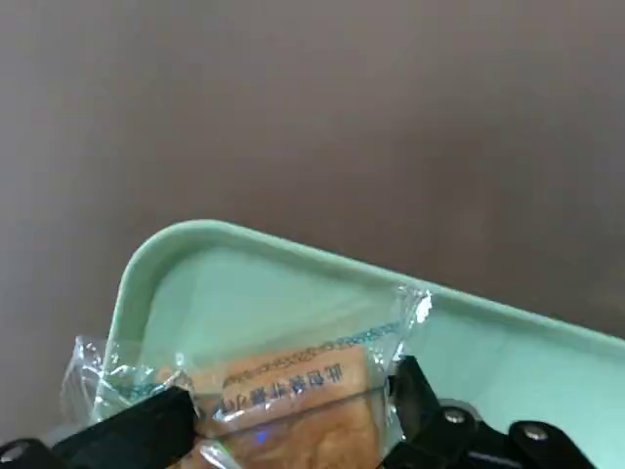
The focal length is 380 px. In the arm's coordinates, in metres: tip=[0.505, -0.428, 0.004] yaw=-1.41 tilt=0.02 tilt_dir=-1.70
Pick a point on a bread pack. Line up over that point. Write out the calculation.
Bread pack: at (293, 391)
Spot straight below the gripper: (294, 362)
Offset right in the picture ≈ 0.001 m
Offset up in the picture ≈ 0.001 m
Picture right, in the arm's axes = (cos(yaw), sin(yaw)) = (cos(-1.41), sin(-1.41)) = (0.160, -0.987)
Picture up, in the arm's axes = (-sin(yaw), cos(yaw)) = (0.987, 0.160)
Move = offset right * picture right + offset up * picture up = 0.001 * (0.160, -0.987) + 0.001 * (0.987, 0.160) = (0.001, -0.001) m
Goal = tip + move = (0.505, -0.428) + (0.001, -0.001) = (0.506, -0.429) m
Length of the move = sqrt(0.001^2 + (-0.001)^2) = 0.001 m
Lined up to begin with (within 0.02 m)? 0.001 < 0.02, so yes
